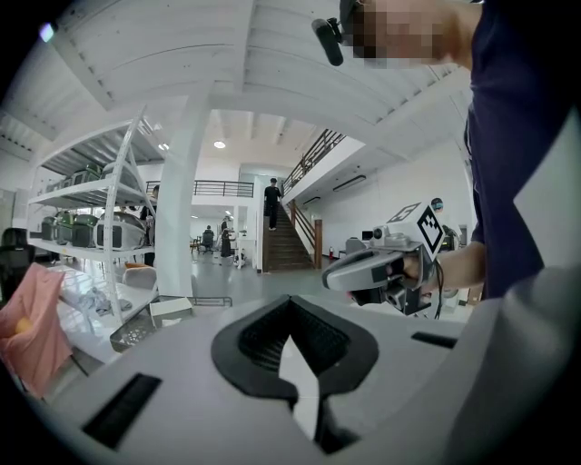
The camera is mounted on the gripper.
Question: Is it the case that pixel (243,155) is closer to the camera than pixel (331,107)? Answer yes or no.
Answer: no

Question: Is it the case that pixel (243,183) is closer to the camera than pixel (331,190)? Answer yes or no.
Answer: no

Question: Is it the case that pixel (356,169) is closer to the camera than pixel (306,186)? Answer yes or no.
Answer: yes

Question: Q: distance between pixel (243,183) and pixel (306,186)? No need to be exact.
Answer: 3.6 m

Question: Estimate the camera's range to pixel (299,103). No need to be exact.
Answer: 1.3 m

Question: What's the spatial distance between pixel (299,103) and pixel (243,155)? No need to be exact.
Answer: 5.6 m

